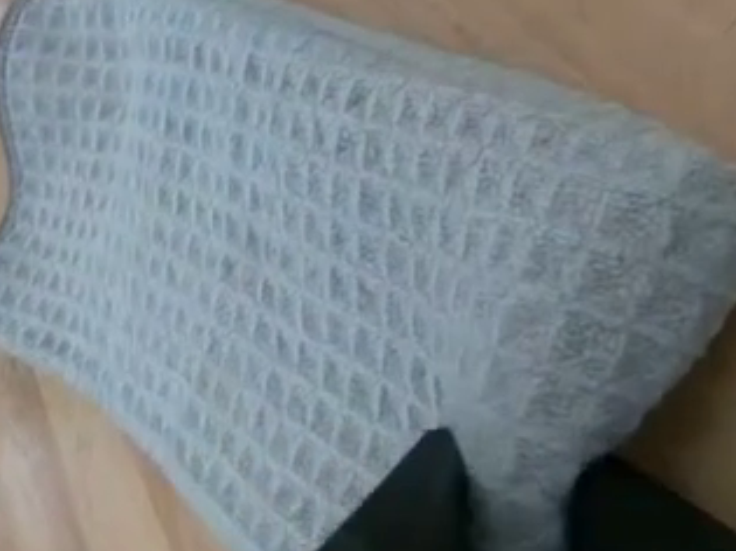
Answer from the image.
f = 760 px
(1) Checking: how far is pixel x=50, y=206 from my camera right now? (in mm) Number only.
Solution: 184
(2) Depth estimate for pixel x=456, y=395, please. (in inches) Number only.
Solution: 3.7
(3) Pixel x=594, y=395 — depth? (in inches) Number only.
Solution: 3.3
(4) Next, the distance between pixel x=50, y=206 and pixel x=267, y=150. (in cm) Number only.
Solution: 7.9
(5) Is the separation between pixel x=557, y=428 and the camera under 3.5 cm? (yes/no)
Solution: No.
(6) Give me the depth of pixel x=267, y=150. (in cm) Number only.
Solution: 12.8
